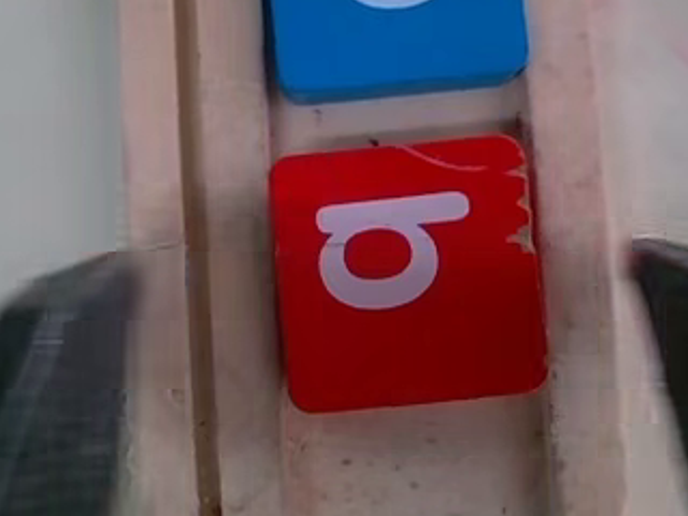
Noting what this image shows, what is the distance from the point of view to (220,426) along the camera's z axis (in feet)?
0.34

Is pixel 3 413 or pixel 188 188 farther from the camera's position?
pixel 188 188

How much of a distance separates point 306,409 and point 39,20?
6.2 centimetres

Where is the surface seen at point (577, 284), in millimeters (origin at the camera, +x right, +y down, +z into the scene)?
(28, 3, 104)

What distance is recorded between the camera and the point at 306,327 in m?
0.10

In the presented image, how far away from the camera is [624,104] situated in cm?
11.0

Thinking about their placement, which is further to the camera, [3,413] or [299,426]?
[299,426]

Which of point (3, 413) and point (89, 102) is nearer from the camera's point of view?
point (3, 413)

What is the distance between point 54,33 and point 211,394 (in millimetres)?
52

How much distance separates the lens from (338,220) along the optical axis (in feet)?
0.33

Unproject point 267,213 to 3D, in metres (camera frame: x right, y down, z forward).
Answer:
(-0.009, -0.005, 0.104)

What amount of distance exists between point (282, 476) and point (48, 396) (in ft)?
0.13

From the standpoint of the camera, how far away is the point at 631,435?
0.11m

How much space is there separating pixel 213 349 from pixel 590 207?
0.161 feet

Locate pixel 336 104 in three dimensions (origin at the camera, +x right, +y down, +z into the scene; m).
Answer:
(-0.001, -0.020, 0.107)

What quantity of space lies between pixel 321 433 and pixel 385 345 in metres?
0.01

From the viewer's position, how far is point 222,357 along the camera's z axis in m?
0.10

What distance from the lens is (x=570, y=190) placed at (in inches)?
4.11

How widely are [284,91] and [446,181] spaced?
0.074 ft

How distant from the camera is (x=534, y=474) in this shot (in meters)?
0.10

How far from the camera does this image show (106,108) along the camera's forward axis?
11.0 centimetres
